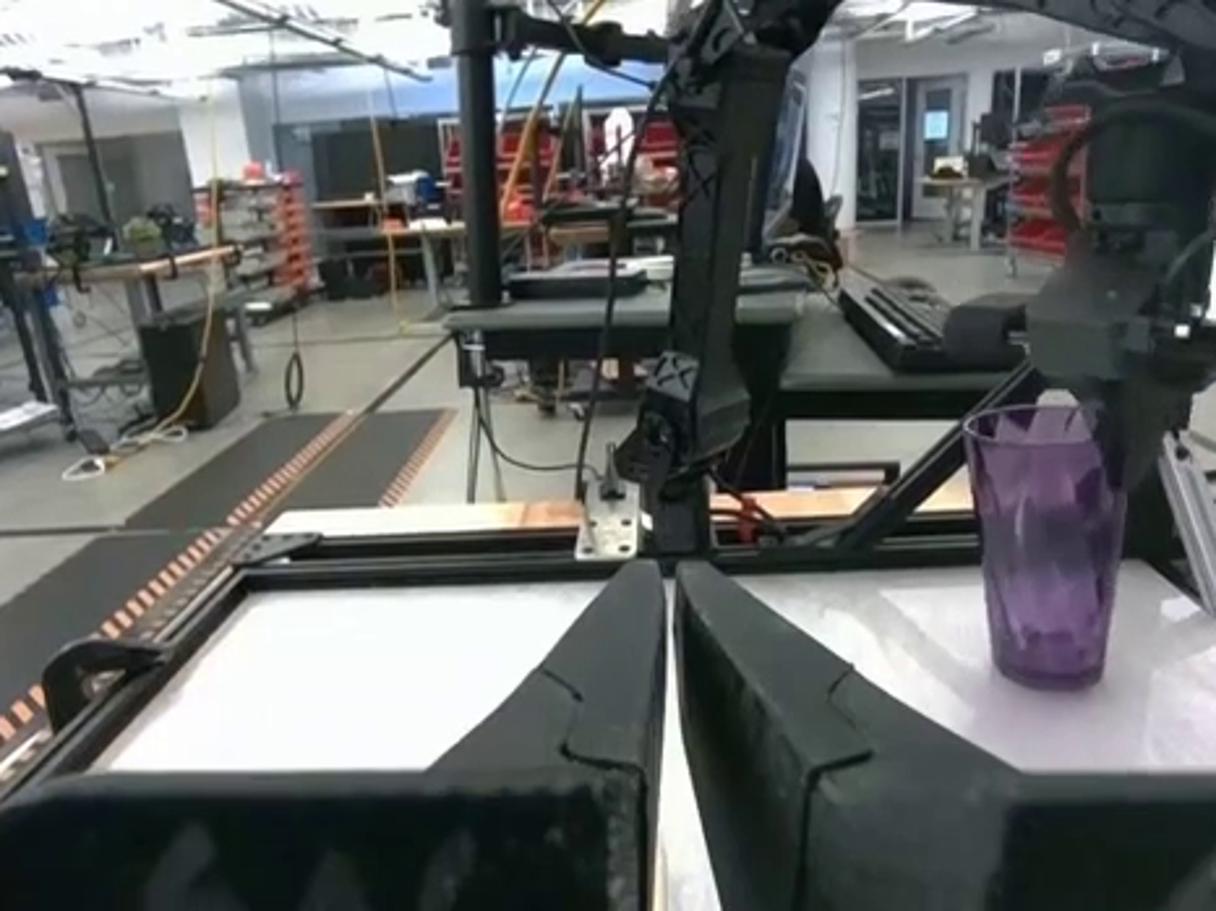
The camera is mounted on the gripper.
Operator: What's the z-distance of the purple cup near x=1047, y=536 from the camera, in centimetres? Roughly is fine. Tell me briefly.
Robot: The purple cup near x=1047, y=536 is at a depth of 49 centimetres.
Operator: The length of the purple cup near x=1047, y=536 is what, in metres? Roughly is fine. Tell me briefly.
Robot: The estimate for the length of the purple cup near x=1047, y=536 is 0.18 metres.
